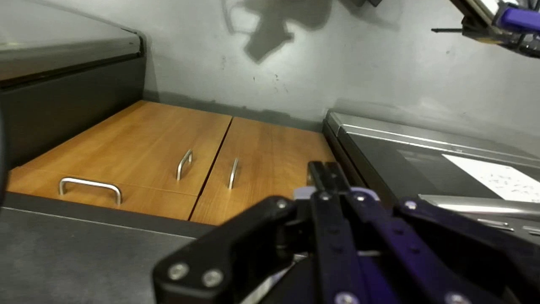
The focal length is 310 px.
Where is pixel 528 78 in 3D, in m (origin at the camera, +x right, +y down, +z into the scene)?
(1.018, -0.290, 1.222)

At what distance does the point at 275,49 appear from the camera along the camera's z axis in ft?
3.93

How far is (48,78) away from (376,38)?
105.4 cm

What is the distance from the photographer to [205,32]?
1.18 m

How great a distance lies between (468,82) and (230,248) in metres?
1.42

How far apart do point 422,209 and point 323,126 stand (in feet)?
3.88

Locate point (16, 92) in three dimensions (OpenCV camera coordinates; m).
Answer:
(-0.463, -0.109, 0.565)

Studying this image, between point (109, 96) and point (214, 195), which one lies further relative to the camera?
point (109, 96)

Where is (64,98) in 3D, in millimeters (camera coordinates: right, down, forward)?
(-473, -124, 712)

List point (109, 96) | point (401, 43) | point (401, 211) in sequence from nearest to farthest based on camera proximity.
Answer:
point (401, 211)
point (109, 96)
point (401, 43)

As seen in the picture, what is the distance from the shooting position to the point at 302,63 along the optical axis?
1.22 meters

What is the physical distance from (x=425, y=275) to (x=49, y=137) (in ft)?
2.64

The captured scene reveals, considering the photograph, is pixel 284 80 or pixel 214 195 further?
pixel 284 80

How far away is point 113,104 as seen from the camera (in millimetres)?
972

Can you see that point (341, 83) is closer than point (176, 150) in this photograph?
No

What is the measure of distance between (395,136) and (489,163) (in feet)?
0.89

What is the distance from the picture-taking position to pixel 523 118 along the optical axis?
1278 millimetres

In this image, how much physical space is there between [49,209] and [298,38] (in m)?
1.00

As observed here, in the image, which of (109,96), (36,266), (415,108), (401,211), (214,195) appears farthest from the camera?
(415,108)

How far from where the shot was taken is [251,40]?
3.900 ft

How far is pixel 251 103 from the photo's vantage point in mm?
1277

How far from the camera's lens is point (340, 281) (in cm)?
7.4

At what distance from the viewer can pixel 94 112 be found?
0.86 meters
